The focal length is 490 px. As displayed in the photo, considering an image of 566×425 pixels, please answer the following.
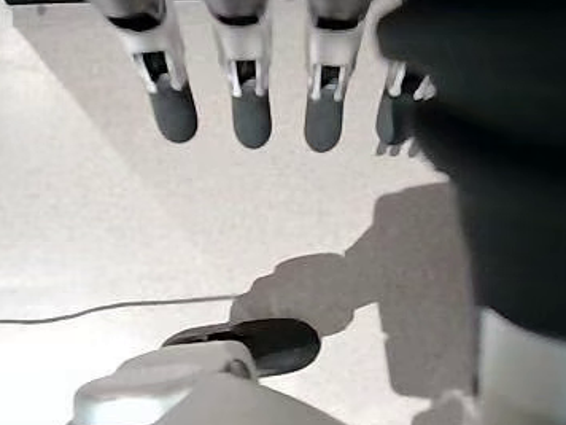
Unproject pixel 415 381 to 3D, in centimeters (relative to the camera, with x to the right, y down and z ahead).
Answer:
(17.6, 22.0, 62.0)

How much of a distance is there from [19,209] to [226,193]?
268mm

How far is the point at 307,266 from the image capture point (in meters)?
0.66

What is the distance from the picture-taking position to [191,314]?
63.1 cm

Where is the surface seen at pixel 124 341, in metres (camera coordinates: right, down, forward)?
(-0.206, 0.163, 0.612)

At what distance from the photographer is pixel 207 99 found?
2.383 ft

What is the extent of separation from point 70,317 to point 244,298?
8.75 inches

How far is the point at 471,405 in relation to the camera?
0.61 meters

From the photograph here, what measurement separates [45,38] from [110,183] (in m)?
0.22

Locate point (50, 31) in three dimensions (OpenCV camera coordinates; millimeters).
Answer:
(-321, -242, 740)

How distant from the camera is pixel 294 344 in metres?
0.59

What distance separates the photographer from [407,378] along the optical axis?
621mm

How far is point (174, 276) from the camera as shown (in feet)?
2.12

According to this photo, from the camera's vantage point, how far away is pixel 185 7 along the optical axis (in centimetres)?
76.6

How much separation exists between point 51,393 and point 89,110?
14.96 inches

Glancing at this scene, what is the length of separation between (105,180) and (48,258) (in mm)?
127

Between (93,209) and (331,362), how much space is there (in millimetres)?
377

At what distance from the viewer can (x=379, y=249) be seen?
67.1 cm
